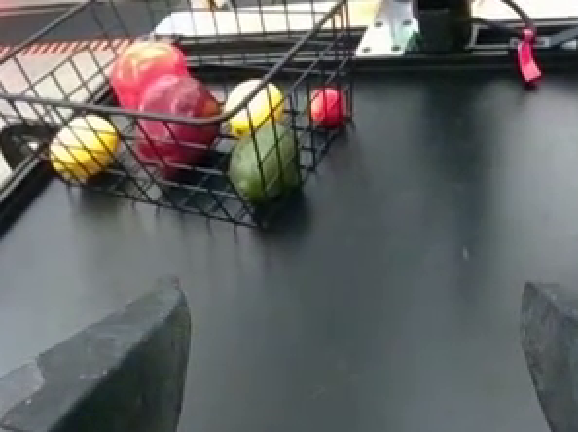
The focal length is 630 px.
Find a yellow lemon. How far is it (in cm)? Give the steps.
Location: (86, 143)
Opposite edges: (63, 128), (103, 168)
Apparent size = sqrt((103 - 63)^2 + (168 - 128)^2) = 57 px
Real size: about 5.3 cm
Distance from the camera = focal length * real size / apparent size = 630 * 5.3 / 57 = 58.6 cm
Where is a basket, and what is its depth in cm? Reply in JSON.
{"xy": [259, 28], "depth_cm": 75.0}
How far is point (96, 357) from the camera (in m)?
0.075
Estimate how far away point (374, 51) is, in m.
0.634
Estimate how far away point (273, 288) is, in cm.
44.3
